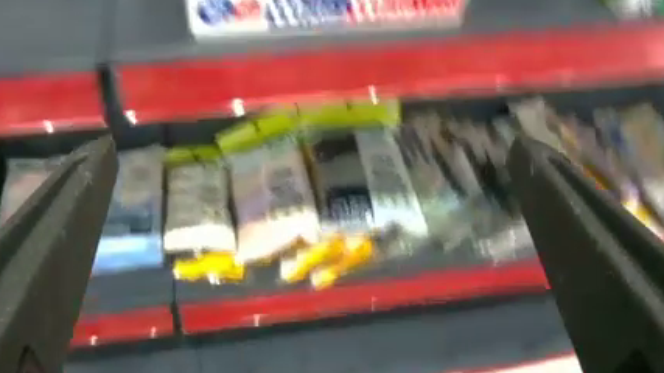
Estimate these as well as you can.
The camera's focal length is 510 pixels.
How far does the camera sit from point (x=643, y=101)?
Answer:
104.9 cm.
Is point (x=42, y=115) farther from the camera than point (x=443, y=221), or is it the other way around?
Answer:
Point (x=443, y=221).
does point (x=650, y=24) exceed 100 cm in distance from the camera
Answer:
No.
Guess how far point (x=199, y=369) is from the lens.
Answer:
98.8 cm.
